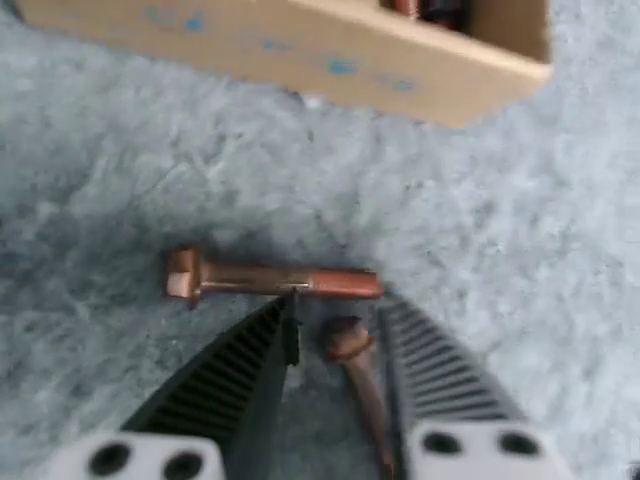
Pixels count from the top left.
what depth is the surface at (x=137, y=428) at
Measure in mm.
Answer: 81
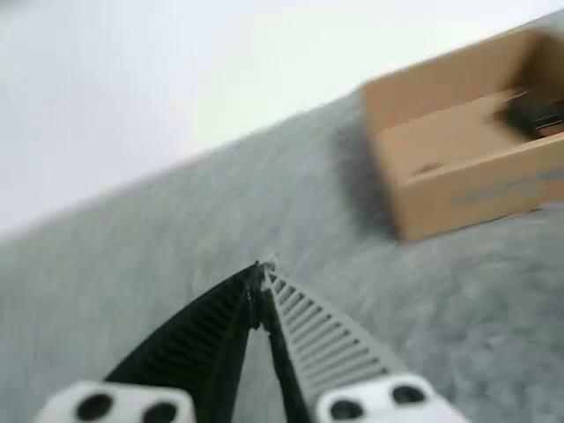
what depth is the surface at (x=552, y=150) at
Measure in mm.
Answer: 226
